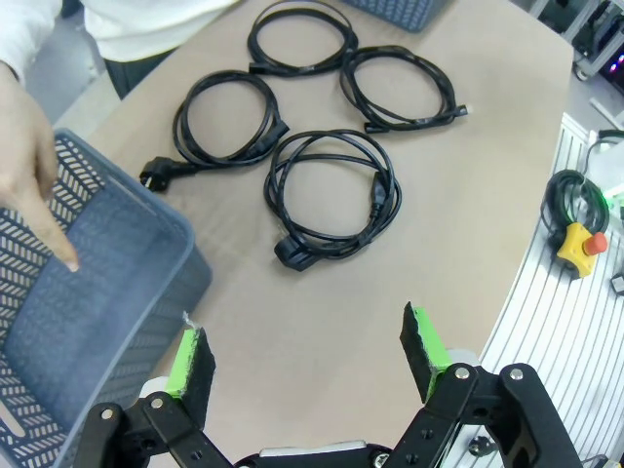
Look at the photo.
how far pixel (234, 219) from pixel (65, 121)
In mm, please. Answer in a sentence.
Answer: The segment joining pixel (234, 219) and pixel (65, 121) has a length of 1642 mm.
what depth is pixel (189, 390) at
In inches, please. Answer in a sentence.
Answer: Pixel (189, 390) has a depth from the camera of 4 in.
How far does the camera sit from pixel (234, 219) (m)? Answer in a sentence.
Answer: In this image, the depth of pixel (234, 219) is roughly 0.41 m.
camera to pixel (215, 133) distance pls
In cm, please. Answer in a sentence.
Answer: Looking through the camera, pixel (215, 133) is about 44 cm away.
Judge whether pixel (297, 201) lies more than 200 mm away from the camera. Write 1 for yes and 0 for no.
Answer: 1
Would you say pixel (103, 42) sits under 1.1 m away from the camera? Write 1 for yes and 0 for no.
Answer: 1
